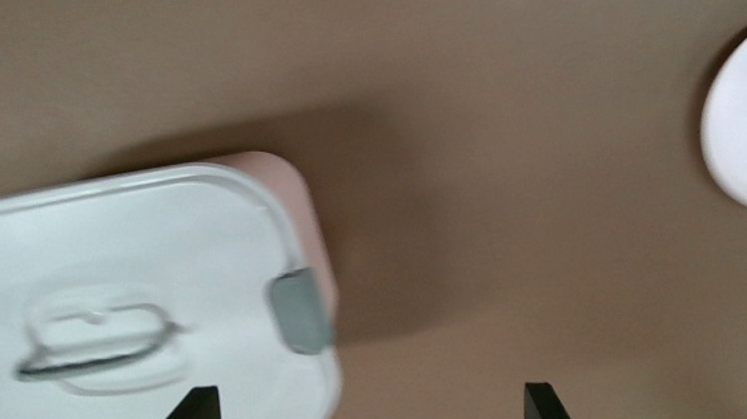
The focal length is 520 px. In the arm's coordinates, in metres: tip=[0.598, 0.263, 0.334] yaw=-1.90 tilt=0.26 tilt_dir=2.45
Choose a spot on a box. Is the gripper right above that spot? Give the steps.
Box: at (137, 298)
Where the gripper would land: (423, 144)
Offset right in the picture ≈ -0.200 m
Offset up in the picture ≈ -0.077 m
Picture right, in the arm's axes = (cos(yaw), sin(yaw)) = (cos(-1.90), sin(-1.90)) = (-0.323, -0.946)
Picture up, in the arm's axes = (-sin(yaw), cos(yaw)) = (0.946, -0.323)
Move = offset right × picture right + offset up × picture up = -0.200 × (-0.323, -0.946) + (-0.077) × (0.946, -0.323) = (-0.008, 0.214) m
Goal = tip + move = (0.598, 0.263) + (-0.008, 0.214) = (0.590, 0.477) m
Length of the move = √((-0.008)² + 0.214²) = 0.214 m
Lined up (within 0.02 m)? 0.214 ≥ 0.02, so no
